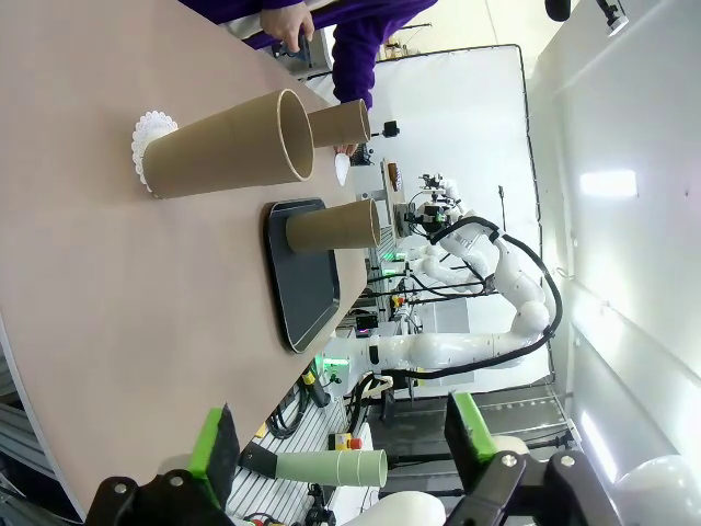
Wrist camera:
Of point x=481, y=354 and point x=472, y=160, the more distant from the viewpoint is point x=472, y=160.
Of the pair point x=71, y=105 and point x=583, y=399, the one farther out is point x=583, y=399.
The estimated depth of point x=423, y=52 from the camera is 375 cm.
